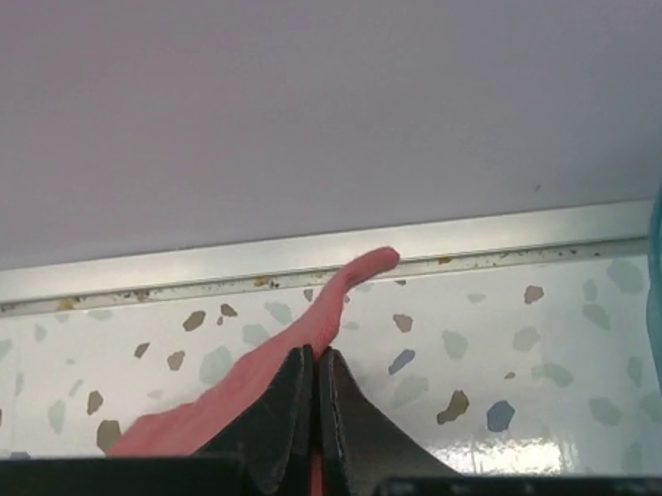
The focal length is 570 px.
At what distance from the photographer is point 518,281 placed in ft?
0.964

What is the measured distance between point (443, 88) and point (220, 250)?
0.525ft

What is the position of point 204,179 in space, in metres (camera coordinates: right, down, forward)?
(-0.057, -0.030, 0.259)

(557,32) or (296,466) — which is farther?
(557,32)

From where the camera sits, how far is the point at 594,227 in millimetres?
301

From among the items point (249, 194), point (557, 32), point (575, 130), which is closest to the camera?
point (557, 32)

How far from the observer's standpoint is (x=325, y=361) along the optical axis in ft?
0.443

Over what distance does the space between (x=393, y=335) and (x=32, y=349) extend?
0.198 meters

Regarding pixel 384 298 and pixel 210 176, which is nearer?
pixel 210 176

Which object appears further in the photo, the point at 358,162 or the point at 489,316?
the point at 489,316

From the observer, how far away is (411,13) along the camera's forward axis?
0.175 meters

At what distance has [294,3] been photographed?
0.549 feet

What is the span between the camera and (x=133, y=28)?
0.170m

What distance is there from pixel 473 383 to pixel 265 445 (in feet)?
0.704

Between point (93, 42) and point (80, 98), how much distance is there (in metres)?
0.029

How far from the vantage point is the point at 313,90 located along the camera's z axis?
20.7 centimetres

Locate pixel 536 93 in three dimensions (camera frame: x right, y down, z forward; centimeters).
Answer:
(7.7, -5.8, 22.1)

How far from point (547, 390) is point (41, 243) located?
274 mm

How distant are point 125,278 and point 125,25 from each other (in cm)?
17.9

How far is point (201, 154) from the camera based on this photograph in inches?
9.44

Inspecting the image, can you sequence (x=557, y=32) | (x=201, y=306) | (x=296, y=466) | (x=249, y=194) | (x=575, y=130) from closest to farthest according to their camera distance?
(x=296, y=466), (x=557, y=32), (x=575, y=130), (x=249, y=194), (x=201, y=306)

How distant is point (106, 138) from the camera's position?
0.727 feet

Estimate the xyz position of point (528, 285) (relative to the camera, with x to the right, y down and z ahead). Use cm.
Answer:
(10.1, 1.9, 29.2)
